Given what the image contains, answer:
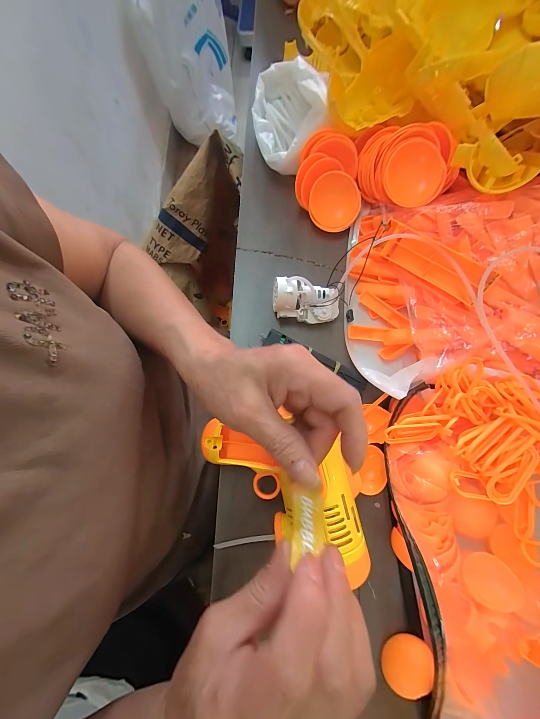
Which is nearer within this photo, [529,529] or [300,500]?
[300,500]

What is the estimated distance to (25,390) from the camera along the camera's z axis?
0.481 feet

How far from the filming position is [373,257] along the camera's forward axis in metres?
0.296

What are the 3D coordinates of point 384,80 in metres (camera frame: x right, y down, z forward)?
(0.121, -0.296, 0.293)

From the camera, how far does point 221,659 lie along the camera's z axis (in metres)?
0.128

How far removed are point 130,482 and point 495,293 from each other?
13.28 inches

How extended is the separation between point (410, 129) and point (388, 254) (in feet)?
0.378

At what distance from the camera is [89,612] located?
161 millimetres

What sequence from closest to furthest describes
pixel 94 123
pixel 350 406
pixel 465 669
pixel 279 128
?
pixel 350 406
pixel 465 669
pixel 279 128
pixel 94 123

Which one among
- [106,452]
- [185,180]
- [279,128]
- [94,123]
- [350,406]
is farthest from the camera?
[94,123]

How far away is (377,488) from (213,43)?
1.537m

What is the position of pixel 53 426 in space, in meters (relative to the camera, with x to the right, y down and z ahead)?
(-0.123, 0.038, 0.156)

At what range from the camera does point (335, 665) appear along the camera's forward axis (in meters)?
0.109

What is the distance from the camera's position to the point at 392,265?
0.957 ft

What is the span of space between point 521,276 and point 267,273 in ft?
0.771

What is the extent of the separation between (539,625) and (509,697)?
0.198 feet

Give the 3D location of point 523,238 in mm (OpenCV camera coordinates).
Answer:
(218, -104, 237)

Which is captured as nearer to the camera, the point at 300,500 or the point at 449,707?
the point at 300,500

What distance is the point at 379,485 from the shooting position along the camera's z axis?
0.834 feet

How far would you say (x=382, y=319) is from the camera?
301 mm

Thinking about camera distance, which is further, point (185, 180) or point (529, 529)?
point (185, 180)

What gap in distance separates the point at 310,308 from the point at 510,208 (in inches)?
7.72

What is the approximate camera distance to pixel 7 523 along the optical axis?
0.135 meters
